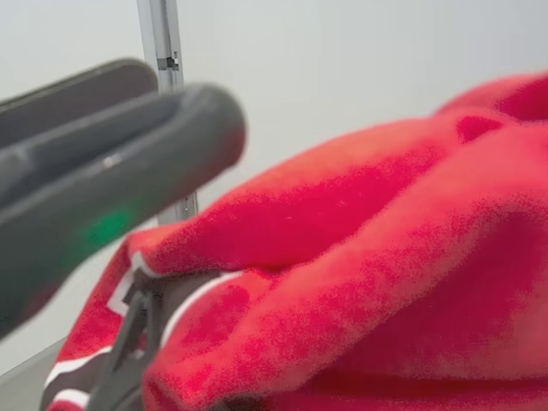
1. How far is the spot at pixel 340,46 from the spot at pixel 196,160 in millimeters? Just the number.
728
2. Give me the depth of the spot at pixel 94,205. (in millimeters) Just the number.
61
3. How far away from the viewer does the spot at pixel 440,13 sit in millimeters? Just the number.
682
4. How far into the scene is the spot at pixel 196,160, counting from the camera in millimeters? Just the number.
69
